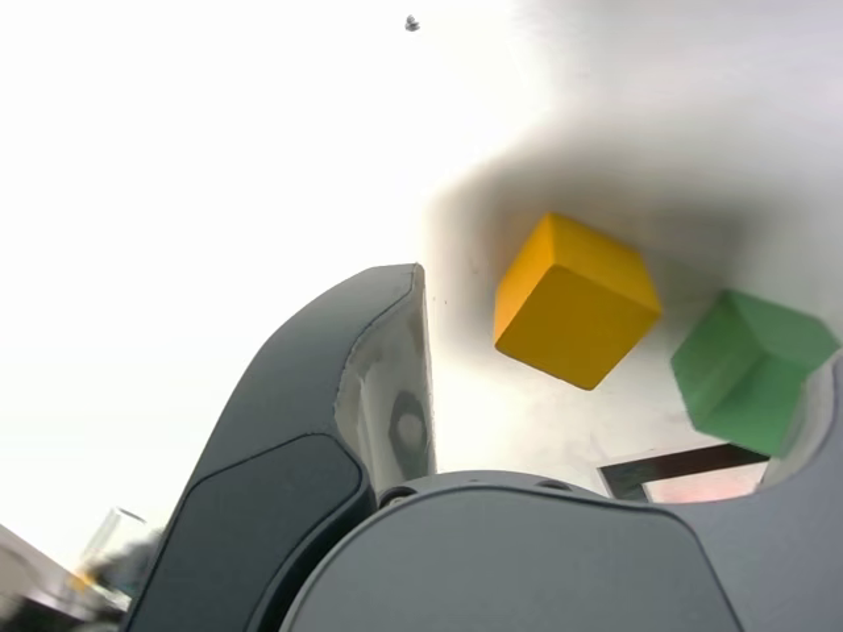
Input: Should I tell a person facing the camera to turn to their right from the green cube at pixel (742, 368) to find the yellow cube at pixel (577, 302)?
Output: yes
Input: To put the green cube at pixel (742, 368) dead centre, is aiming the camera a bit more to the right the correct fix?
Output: yes
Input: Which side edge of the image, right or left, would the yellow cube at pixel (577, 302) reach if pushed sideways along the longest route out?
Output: left
